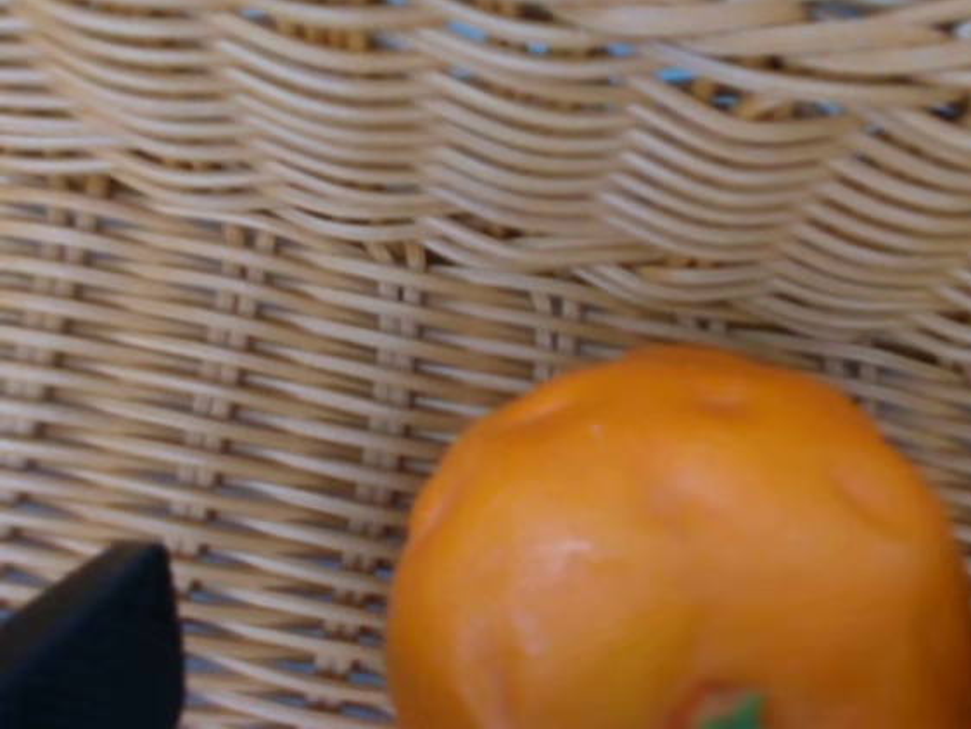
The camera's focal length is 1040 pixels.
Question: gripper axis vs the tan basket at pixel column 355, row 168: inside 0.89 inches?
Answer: No.

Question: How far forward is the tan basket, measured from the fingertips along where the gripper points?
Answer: 1.7 inches.

